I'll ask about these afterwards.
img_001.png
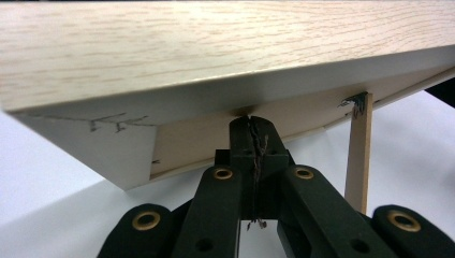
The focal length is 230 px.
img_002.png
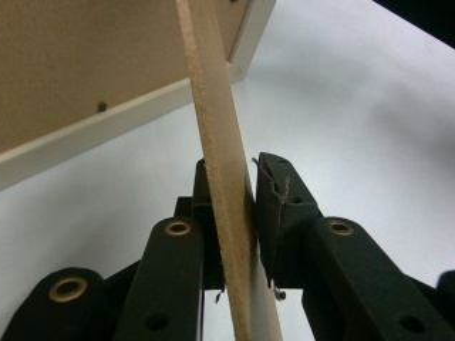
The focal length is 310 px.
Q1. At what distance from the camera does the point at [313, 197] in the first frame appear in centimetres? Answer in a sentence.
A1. Along the camera's viewing axis, the point at [313, 197] in the first frame is 6.2 centimetres out.

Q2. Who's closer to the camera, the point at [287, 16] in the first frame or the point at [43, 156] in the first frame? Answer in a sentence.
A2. Looking at the point at [287, 16] in the first frame and the point at [43, 156] in the first frame, what sits nearer the lens is the point at [287, 16] in the first frame.

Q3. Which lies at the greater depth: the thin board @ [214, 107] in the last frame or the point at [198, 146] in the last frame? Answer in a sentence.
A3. From the camera's viewpoint, the farther of the thin board @ [214, 107] in the last frame and the point at [198, 146] in the last frame is the point at [198, 146] in the last frame.

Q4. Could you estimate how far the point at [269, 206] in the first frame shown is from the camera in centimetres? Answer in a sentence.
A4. From where the picture was taken, the point at [269, 206] in the first frame shown is about 8.3 centimetres away.

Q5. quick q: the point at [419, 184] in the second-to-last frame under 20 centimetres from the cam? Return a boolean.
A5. false

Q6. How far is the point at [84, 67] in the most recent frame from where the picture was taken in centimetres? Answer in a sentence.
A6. In camera coordinates, the point at [84, 67] in the most recent frame has a depth of 14.6 centimetres.

